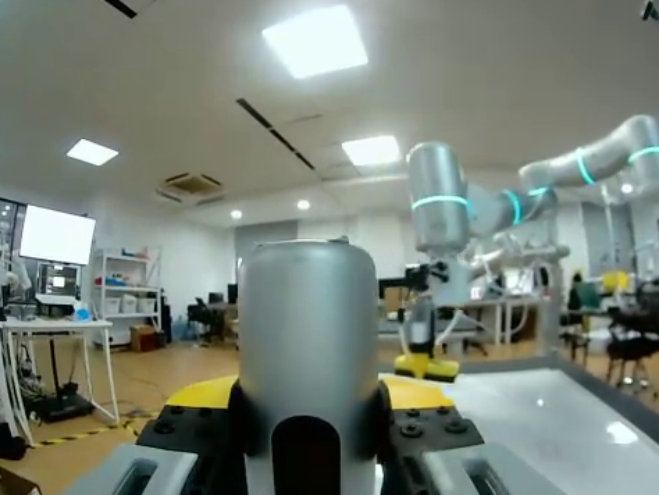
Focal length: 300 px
Q1. What's the distance to the surface at column 455, row 402 from the camera position? Report lengths in m.
A1. It's about 0.45m away.

Q2. which one is more distant the surface at column 433, row 255 or the surface at column 445, row 71
A2. I think the surface at column 445, row 71.

Q3. Please report the distance between the lens and the surface at column 406, row 230. Report lengths in m.
A3. Maybe 5.04m.

Q4. The surface at column 566, row 278 is how far from the camera? Report lengths in m.
A4. Roughly 3.38m from the viewpoint.

Q5. Give the depth of the surface at column 77, row 127 relative to the camera. Report lengths in m.
A5. Around 2.07m.

Q6. How far is the surface at column 82, row 327 from me, looking through this camera? Report lengths in m.
A6. I'd estimate 1.21m.

Q7. How far apart, point to point, are the surface at column 77, row 127 and the surface at column 455, row 402? Report lengths in m.
A7. It's about 3.68m.

